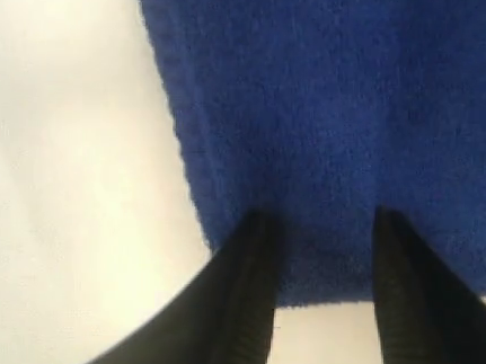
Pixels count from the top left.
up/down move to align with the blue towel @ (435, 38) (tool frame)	4.4 cm up.
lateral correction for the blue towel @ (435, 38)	Right.
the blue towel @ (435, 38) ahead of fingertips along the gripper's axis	1.3 cm.
